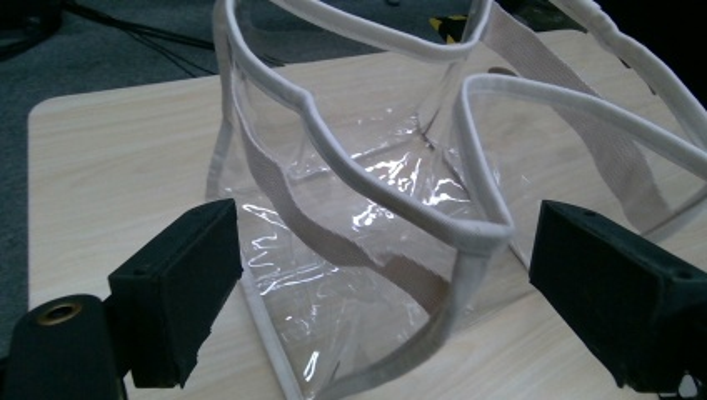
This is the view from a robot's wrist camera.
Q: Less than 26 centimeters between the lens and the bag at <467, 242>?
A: Yes
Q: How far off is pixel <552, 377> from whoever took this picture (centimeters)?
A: About 30 centimeters.
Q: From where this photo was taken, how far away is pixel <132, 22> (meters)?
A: Around 1.38 meters.
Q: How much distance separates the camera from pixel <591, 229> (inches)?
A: It's 3 inches away.
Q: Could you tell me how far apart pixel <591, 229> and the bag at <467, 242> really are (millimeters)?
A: Close to 37 millimeters.
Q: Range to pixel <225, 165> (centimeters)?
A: Pixel <225, 165> sits about 35 centimeters away.
